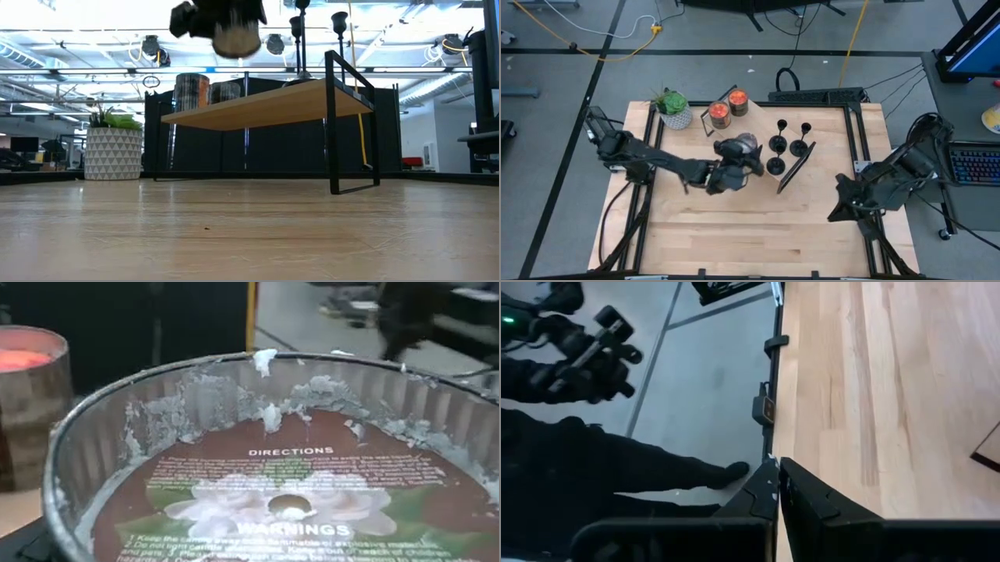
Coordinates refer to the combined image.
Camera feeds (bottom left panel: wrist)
* **camera depth of the held jar at column 0, row 397:** 0.21m
* **the spot at pixel column 144, row 301 z-depth:** 2.11m
* **the spot at pixel column 104, row 304 distance to camera:** 1.97m
* **the spot at pixel column 186, row 347 depth (from camera):** 2.46m
